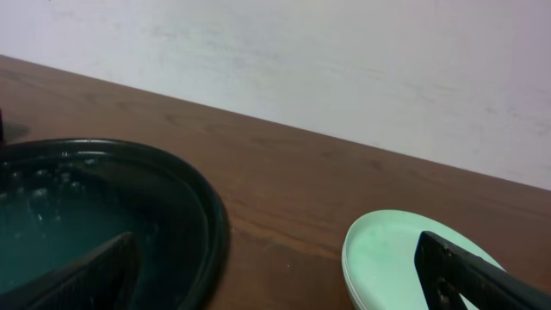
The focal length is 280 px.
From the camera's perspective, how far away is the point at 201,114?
0.60 meters

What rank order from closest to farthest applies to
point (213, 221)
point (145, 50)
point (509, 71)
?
point (213, 221) < point (509, 71) < point (145, 50)

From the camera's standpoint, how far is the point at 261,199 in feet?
1.27

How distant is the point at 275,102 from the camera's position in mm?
606

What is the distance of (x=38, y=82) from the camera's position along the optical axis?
0.62 m

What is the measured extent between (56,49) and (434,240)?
0.89m

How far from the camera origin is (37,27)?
0.67 m

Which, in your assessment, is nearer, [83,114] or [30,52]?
[83,114]

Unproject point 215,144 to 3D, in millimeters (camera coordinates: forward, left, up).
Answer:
(502, 103, 17)

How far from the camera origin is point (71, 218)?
11.94 inches

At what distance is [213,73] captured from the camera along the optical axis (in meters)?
0.61

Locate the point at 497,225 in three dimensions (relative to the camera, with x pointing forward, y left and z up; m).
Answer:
(0.416, -0.338, -0.108)

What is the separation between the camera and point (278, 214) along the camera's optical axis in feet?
1.21

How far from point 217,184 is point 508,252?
40.5 centimetres

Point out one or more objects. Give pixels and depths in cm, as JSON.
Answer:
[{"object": "white wall", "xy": [344, 69], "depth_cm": 54.4}]

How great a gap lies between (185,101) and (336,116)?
0.35 m

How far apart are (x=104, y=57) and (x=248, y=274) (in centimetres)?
64.1

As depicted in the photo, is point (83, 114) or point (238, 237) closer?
point (238, 237)
